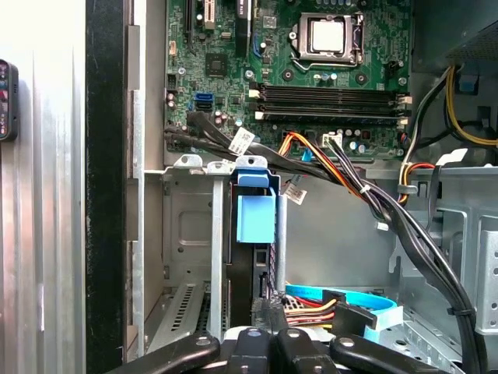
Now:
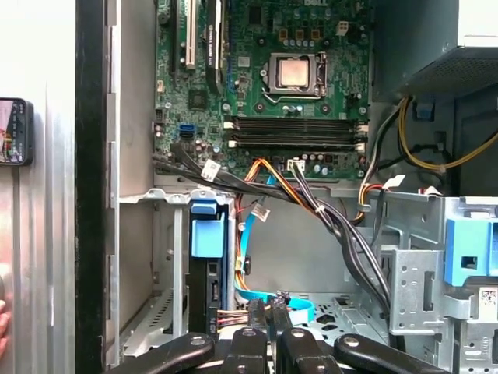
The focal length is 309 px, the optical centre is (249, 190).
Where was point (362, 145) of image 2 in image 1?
[405, 118]
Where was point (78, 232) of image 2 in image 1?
[90, 210]
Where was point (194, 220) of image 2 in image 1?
[240, 196]
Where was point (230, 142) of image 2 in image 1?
[257, 114]
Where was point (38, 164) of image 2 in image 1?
[24, 140]
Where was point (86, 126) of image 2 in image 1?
[102, 66]
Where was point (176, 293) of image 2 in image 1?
[214, 288]
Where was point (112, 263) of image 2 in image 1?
[134, 251]
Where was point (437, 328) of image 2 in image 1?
out of view
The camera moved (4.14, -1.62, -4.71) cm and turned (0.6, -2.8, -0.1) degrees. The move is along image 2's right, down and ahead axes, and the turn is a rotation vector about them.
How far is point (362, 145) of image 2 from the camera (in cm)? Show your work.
Same point in image 1: (405, 118)
Lens distortion: small
Without the rotation = (405, 118) rotated by (-0.6, 2.8, 0.1) degrees = (424, 120)
Parallax in x = 424 - 362 = 62 px
Pixels from centre = 424 - 249 = 175 px
Depth = (focal length * move right - pixels from centre * move ahead) / parallax = (309 * 4.14 - 175 * (-4.71)) / 62 = (1279.26 - (-824.25)) / 62 = 2103.51 / 62 = 33.9 cm
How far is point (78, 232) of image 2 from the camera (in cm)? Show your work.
Same point in image 1: (90, 210)
Lens distortion: small
Without the rotation = (90, 210) rotated by (-0.6, 2.8, 0.1) degrees = (109, 212)
Parallax in x = 109 - 78 = 31 px
Pixels from centre = 109 - 249 = -140 px
Depth = (focal length * move right - pixels from centre * move ahead) / parallax = (309 * 4.14 - (-140) * (-4.71)) / 31 = (1279.26 - 659.4) / 31 = 619.86 / 31 = 20.0 cm
